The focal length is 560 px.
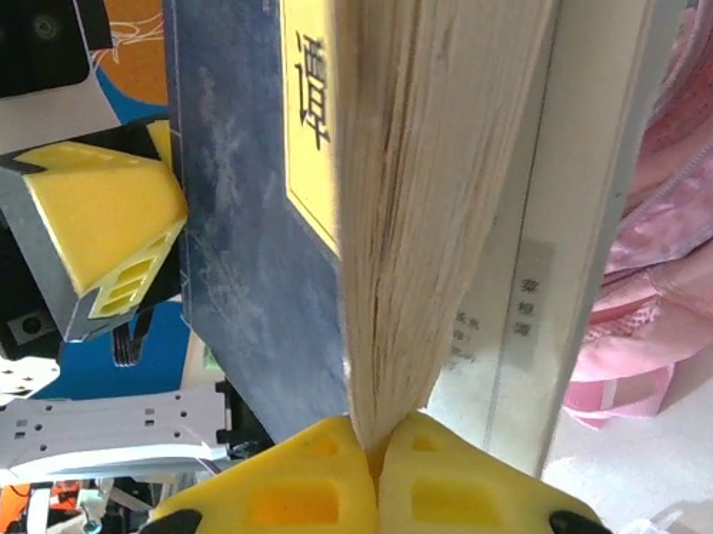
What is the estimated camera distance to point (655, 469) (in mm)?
305

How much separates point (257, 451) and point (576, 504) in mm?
490

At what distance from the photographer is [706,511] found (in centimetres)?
27.9

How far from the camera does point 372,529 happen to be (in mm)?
62

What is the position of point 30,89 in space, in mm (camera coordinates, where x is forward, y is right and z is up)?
(195, -114, 62)

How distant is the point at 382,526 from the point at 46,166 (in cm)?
13.5

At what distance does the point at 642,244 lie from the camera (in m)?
0.235

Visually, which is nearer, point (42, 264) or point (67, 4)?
point (42, 264)

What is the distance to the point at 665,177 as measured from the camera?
24.1 centimetres

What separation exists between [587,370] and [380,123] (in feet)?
0.837

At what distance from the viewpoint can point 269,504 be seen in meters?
0.072

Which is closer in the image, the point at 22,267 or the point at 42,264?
the point at 42,264

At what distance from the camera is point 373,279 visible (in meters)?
0.075

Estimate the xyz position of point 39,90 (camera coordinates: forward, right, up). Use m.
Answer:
(0.197, -0.112, 0.062)

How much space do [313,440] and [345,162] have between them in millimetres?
41

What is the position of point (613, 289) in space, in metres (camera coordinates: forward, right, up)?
(0.259, 0.120, -0.010)

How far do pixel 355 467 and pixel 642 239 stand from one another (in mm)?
204

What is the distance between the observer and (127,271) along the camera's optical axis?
0.155 metres

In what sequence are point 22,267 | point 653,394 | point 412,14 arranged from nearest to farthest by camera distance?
point 412,14 < point 22,267 < point 653,394

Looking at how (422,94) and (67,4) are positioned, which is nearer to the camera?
(422,94)

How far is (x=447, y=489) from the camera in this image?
0.073 meters

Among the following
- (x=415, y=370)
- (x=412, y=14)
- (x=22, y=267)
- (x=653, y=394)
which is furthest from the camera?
(x=653, y=394)

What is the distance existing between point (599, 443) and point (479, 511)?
12.09 inches
